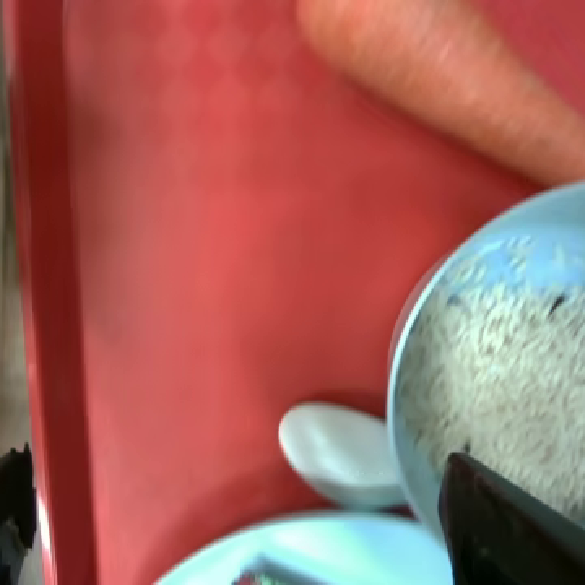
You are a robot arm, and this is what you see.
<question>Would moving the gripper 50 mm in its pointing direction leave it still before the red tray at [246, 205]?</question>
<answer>yes</answer>
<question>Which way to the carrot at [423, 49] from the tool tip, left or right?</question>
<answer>right</answer>
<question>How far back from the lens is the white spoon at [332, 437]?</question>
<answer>186 mm</answer>
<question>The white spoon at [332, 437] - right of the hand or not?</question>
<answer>yes</answer>
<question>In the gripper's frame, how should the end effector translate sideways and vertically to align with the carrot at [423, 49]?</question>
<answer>right: 51 mm / up: 69 mm</answer>
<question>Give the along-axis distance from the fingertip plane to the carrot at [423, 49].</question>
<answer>90 mm</answer>
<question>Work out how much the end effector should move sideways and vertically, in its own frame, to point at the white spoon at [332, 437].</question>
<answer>right: 33 mm / down: 55 mm</answer>
